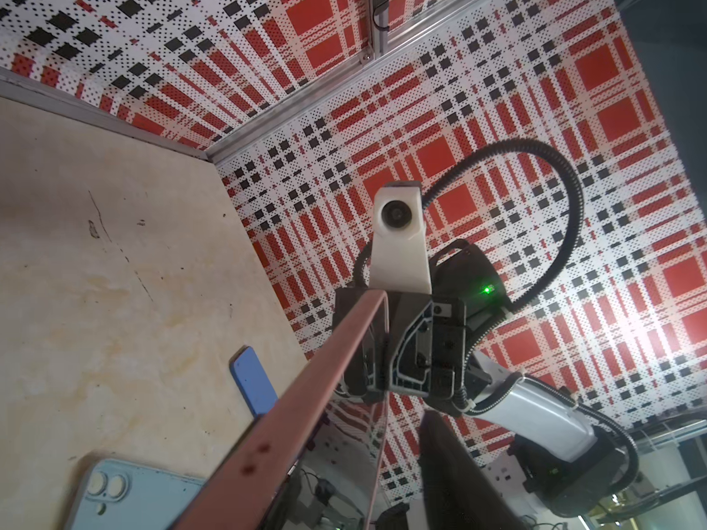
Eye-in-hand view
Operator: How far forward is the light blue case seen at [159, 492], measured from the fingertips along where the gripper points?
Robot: Along the gripper's pointing direction, the light blue case seen at [159, 492] lies ahead of the fingertips by 11.2 cm.
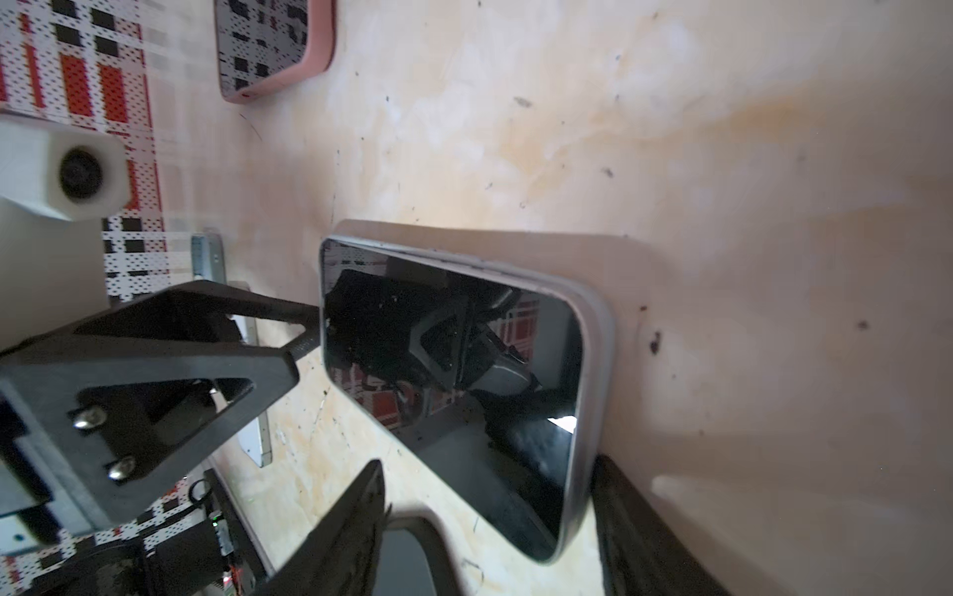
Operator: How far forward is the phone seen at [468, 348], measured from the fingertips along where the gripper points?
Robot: Along the gripper's pointing direction, the phone seen at [468, 348] lies ahead of the fingertips by 2.6 cm.
